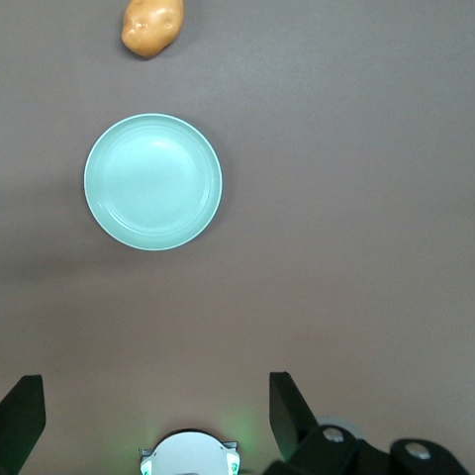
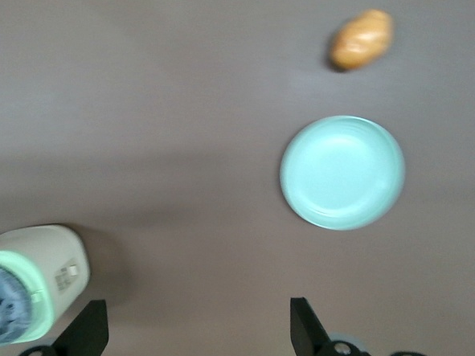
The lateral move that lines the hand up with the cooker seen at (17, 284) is 29.7 centimeters left.
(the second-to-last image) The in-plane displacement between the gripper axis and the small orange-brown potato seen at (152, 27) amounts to 3.2 centimeters left and 27.0 centimeters up.
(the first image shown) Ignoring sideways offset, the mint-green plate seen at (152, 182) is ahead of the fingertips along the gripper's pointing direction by 42.0 centimeters.
